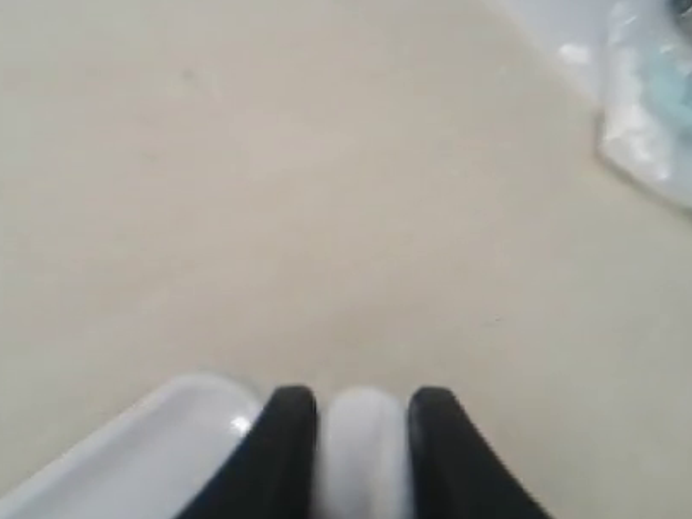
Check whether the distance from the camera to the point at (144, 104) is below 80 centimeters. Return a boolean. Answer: true
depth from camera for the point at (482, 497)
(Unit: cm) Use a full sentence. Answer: From the lens, the point at (482, 497) is about 8.7 centimeters away.
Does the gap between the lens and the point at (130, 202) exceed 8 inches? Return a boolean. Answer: true
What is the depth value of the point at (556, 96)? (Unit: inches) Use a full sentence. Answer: Seen from the camera, the point at (556, 96) lies at a depth of 31.0 inches.
